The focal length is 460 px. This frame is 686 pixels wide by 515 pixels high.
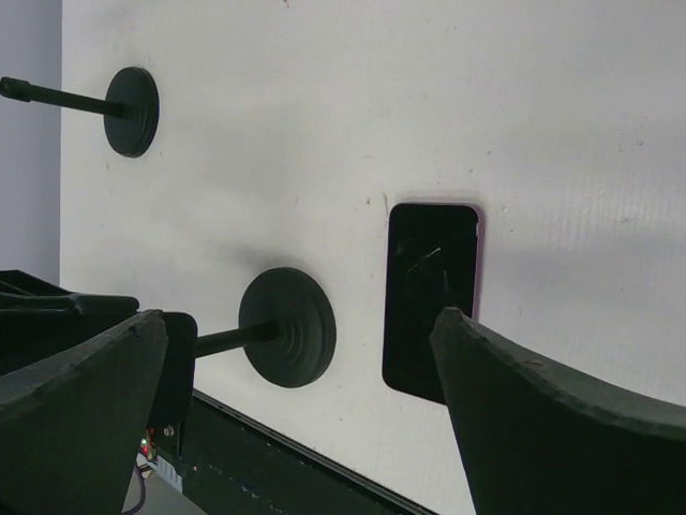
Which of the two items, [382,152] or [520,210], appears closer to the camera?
[520,210]

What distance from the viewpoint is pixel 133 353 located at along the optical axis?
0.352ft

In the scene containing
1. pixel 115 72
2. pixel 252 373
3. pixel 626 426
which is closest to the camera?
pixel 626 426

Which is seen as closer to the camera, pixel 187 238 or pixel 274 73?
pixel 274 73

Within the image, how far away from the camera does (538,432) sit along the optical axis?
0.318 feet

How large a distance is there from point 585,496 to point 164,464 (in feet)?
1.977

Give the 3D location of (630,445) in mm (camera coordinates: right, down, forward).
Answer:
(44, 29, 74)

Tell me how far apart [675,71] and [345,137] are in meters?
0.218

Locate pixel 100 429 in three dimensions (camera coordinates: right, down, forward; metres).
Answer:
(-0.046, 0.033, 0.084)

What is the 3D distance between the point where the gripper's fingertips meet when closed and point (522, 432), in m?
0.072

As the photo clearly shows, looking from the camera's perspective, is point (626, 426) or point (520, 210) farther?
point (520, 210)

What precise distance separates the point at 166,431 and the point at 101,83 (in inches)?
19.15

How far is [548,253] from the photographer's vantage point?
0.305 metres

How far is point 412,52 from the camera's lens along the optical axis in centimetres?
35.2

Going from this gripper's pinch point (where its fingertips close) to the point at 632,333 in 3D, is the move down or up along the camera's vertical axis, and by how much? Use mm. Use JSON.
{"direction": "down", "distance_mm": 25}

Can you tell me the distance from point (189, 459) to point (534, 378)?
0.539 meters

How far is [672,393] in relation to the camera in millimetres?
271

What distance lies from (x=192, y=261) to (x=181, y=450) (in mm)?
230

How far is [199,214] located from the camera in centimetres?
51.0

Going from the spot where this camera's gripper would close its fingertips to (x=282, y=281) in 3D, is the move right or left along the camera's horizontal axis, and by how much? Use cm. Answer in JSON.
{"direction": "left", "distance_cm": 4.3}

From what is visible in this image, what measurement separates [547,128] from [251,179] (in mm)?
271

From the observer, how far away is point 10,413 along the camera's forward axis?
0.066m

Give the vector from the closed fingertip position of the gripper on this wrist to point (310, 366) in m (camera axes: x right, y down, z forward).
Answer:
(-0.016, 0.077, 0.257)

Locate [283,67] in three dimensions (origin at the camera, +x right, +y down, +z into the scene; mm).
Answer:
(-56, -177, 427)

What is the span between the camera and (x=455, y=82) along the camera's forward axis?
33.5cm

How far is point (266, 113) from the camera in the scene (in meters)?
0.443

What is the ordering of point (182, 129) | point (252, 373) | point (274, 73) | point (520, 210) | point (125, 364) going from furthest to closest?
point (182, 129), point (252, 373), point (274, 73), point (520, 210), point (125, 364)
